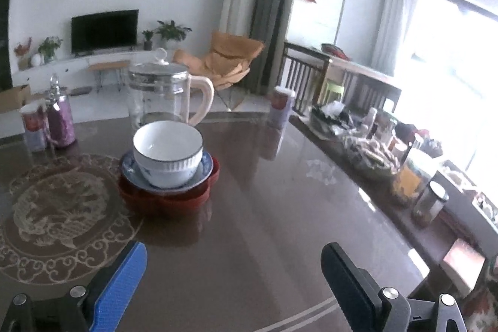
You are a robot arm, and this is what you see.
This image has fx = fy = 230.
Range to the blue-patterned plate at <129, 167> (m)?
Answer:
0.353m.
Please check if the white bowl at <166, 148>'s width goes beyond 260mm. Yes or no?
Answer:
No.
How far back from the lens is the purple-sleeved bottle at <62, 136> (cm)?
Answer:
45.0cm.
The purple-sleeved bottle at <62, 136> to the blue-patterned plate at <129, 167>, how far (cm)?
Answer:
27.7cm.
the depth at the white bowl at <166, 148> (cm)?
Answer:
36.0cm.
